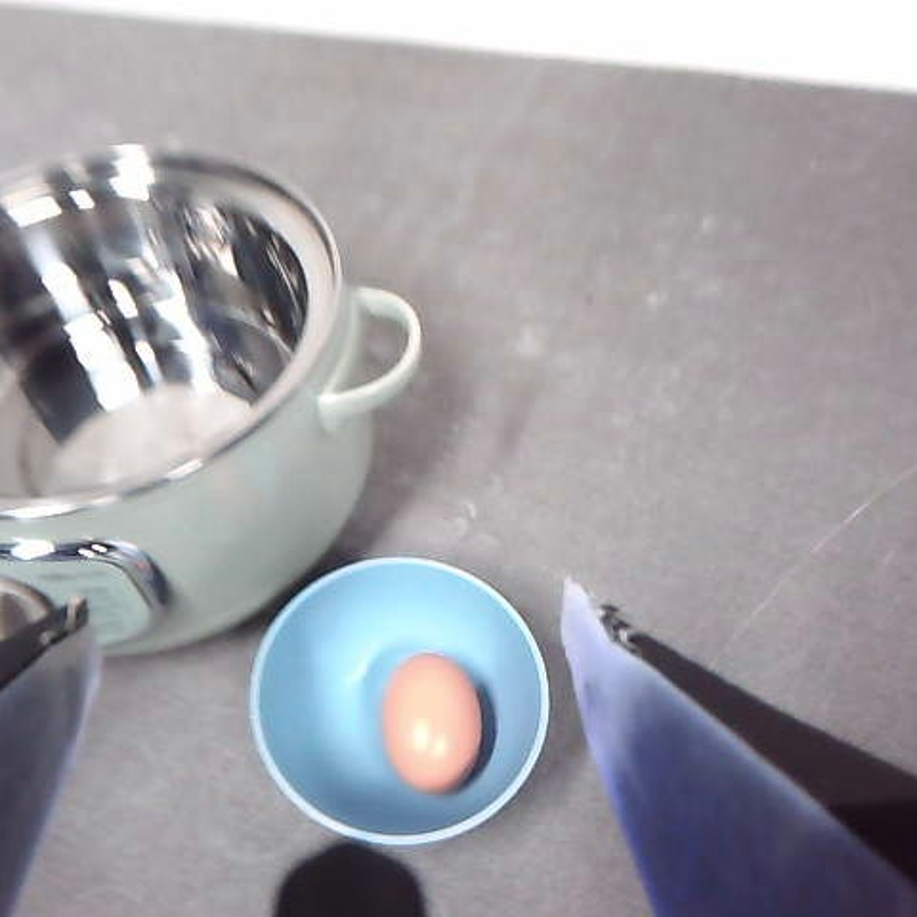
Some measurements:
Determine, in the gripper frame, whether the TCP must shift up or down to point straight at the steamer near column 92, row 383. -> down
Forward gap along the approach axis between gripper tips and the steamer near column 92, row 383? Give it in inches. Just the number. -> 13.9
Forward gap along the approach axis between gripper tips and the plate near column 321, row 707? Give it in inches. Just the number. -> 8.0
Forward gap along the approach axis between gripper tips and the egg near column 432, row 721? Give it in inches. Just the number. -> 6.9
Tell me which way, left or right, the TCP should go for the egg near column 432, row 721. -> right
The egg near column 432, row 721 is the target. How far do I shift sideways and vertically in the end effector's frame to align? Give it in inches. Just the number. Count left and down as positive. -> -1.6, 6.2
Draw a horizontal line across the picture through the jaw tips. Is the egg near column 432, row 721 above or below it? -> below
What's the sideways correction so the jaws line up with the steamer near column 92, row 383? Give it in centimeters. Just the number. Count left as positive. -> 13.6
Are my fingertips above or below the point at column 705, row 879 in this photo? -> above
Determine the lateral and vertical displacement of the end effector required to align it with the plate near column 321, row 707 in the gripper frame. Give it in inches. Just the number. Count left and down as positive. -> 0.2, 6.8
